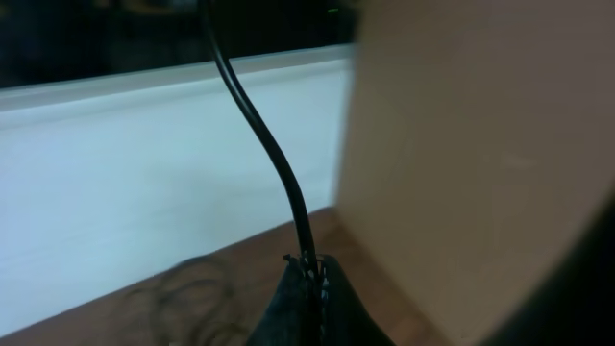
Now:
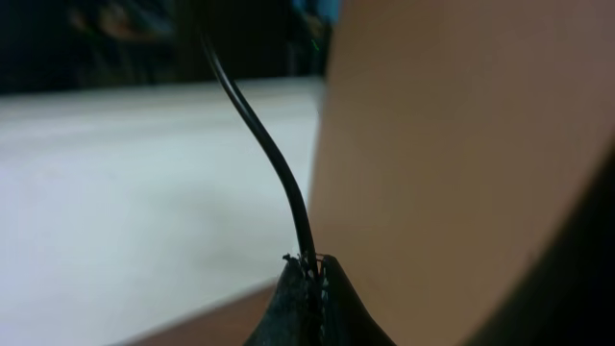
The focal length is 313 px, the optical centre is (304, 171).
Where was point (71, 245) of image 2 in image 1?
[182, 170]
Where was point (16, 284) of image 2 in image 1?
[151, 197]
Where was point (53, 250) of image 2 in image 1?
[172, 173]
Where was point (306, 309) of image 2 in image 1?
on the gripper
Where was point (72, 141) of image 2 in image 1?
[187, 93]
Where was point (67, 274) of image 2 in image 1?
[179, 192]
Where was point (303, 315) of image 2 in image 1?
on the gripper
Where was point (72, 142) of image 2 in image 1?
[187, 94]
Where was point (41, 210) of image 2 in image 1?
[167, 143]
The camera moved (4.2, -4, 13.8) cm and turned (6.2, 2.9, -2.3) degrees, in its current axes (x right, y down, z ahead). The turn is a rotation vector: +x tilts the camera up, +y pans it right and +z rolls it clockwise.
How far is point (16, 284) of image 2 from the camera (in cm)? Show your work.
Same point in image 1: (151, 197)
Lens distortion: small
Corrected for the turn = (151, 197) rotated by (-6.2, -2.9, 2.3) degrees = (127, 226)
Parallax in x = 127 − 16 = 111 px
Pixels from centre = 127 − 304 = -177 px
Depth = (focal length × move right − pixels from centre × move ahead) ÷ parallax = (313 × 4.2 − (-177) × 13.8) ÷ 111 = (1314.6 − (-2442.6)) ÷ 111 = 3757.2 ÷ 111 = 33.8 cm
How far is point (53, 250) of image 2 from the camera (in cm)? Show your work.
Same point in image 1: (172, 173)
Lens distortion: small
Corrected for the turn = (172, 173) rotated by (-6.2, -2.9, 2.3) degrees = (151, 202)
Parallax in x = 151 − 53 = 98 px
Pixels from centre = 151 − 304 = -153 px
Depth = (focal length × move right − pixels from centre × move ahead) ÷ parallax = (313 × 4.2 − (-153) × 13.8) ÷ 98 = (1314.6 − (-2111.4)) ÷ 98 = 3426 ÷ 98 = 35.0 cm
